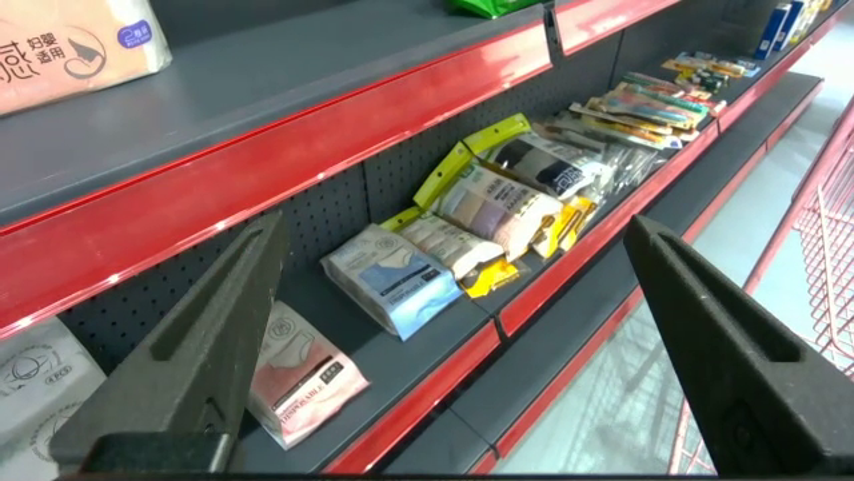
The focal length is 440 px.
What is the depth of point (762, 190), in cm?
164.8
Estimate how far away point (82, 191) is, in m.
0.190
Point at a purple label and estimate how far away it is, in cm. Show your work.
Pixel: (135, 34)
Opposite edges: (119, 41), (152, 28)
Size in the image = √((152 − 119)² + (41 − 28)²) = 35 px
True size ≈ 2.0 cm
Distance from the camera = focal length × true size / size in the image = 440 × 2.0 / 35 = 25.1 cm
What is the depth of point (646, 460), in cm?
96.7
